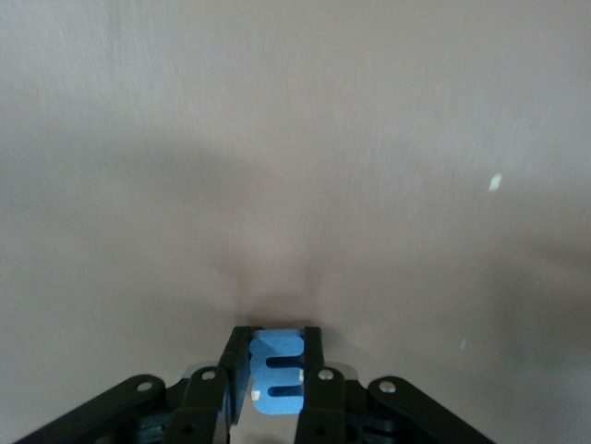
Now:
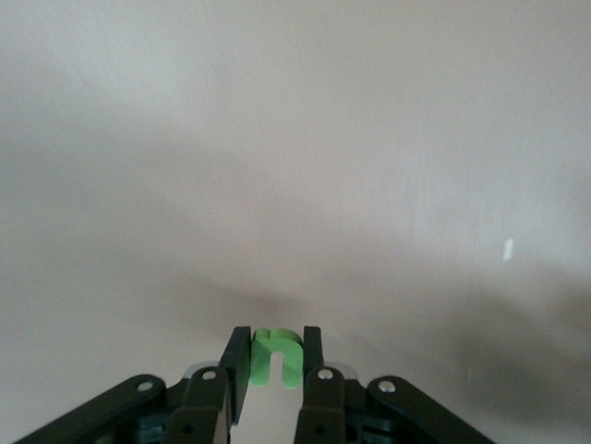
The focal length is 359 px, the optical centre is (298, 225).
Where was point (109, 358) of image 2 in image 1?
[23, 366]
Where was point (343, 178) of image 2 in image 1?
[283, 117]
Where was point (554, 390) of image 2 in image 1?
[569, 355]
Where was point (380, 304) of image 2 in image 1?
[346, 270]
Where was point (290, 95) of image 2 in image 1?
[204, 19]
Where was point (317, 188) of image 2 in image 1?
[251, 132]
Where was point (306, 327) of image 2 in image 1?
on the gripper
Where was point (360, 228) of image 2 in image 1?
[311, 178]
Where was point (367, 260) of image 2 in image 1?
[324, 217]
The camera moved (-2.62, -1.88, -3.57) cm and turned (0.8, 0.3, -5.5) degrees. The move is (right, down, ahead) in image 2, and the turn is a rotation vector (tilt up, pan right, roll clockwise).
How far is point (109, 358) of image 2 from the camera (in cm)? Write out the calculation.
Same point in image 1: (23, 366)
Lens distortion: small
Without the rotation = (23, 366) rotated by (-0.8, -0.3, 5.5) degrees = (6, 345)
Parallax in x = 6 - 109 = -103 px
Pixels from centre = 6 - 298 = -292 px
Depth = (focal length · move right - pixels from centre · move ahead) / parallax = (359 · (-2.62) - (-292) · (-3.57)) / (-103) = (-940.58 - 1042.44) / (-103) = -1983.02 / (-103) = 19.3 cm
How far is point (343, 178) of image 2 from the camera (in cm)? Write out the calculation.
Same point in image 1: (283, 117)
Lens distortion: small
Without the rotation = (283, 117) rotated by (-0.8, -0.3, 5.5) degrees = (291, 121)
Parallax in y = 121 - 178 = -57 px
Pixels from centre = 121 - 225 = -104 px
Depth = (focal length · move down - pixels from centre · move ahead) / parallax = (359 · (-1.88) - (-104) · (-3.57)) / (-57) = (-674.92 - 371.28) / (-57) = -1046.2 / (-57) = 18.4 cm
